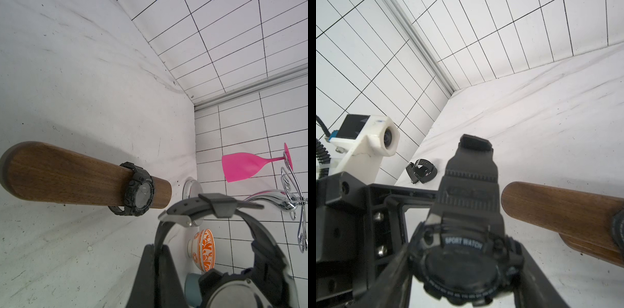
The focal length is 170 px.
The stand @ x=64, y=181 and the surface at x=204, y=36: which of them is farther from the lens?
surface at x=204, y=36

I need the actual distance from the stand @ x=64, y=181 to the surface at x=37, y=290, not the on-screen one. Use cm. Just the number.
13.9

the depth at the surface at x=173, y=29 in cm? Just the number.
51.7

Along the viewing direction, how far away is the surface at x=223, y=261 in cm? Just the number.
61.8

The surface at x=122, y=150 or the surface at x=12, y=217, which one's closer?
surface at x=12, y=217

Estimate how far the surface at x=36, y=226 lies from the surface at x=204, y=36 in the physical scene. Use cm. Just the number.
61.2

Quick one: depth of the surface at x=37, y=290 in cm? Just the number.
20.2

